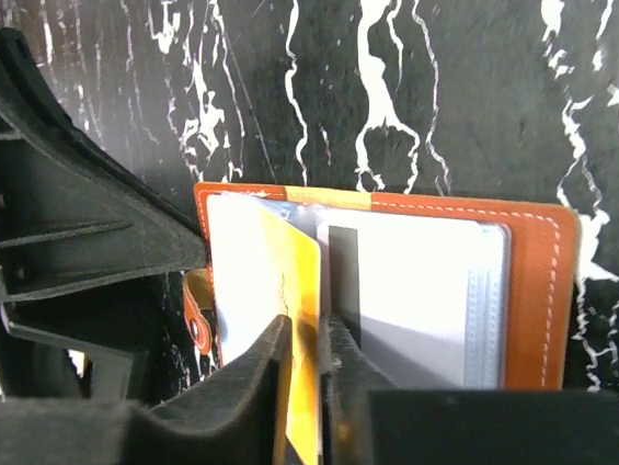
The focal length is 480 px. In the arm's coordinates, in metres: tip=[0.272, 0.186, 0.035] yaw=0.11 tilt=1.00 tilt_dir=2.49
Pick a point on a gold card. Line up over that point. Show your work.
Gold card: pixel (296, 274)
Going straight down, the gripper lands at: (314, 320)
Error right in the picture ≈ -0.010 m
Error up in the picture ≈ 0.014 m
Picture right, in the arm's axes = (cos(yaw), sin(yaw)) = (cos(0.11), sin(0.11)) = (0.994, 0.110)
Picture up, in the arm's axes = (-sin(yaw), cos(yaw)) = (-0.110, 0.994)
Move = error right × picture right + error up × picture up = -0.010 × (0.994, 0.110) + 0.014 × (-0.110, 0.994) = (-0.011, 0.013) m
Goal = tip + move = (0.272, 0.186) + (-0.011, 0.013) = (0.261, 0.199) m
Distance to move = √((-0.011)² + 0.013²) = 0.017 m
Lined up already (within 0.02 m)? 0.017 < 0.02, so yes
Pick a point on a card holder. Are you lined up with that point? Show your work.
Card holder: pixel (534, 296)
Going straight down, the gripper lands at: (314, 320)
Error right in the picture ≈ 0.063 m
Error up in the picture ≈ 0.020 m
Picture right, in the arm's axes = (cos(yaw), sin(yaw)) = (cos(0.11), sin(0.11)) = (0.994, 0.110)
Picture up, in the arm's axes = (-sin(yaw), cos(yaw)) = (-0.110, 0.994)
Move = error right × picture right + error up × picture up = 0.063 × (0.994, 0.110) + 0.020 × (-0.110, 0.994) = (0.060, 0.027) m
Goal = tip + move = (0.272, 0.186) + (0.060, 0.027) = (0.332, 0.213) m
Distance to move = √(0.060² + 0.027²) = 0.066 m
Lined up (within 0.02 m)? 0.066 ≥ 0.02, so no
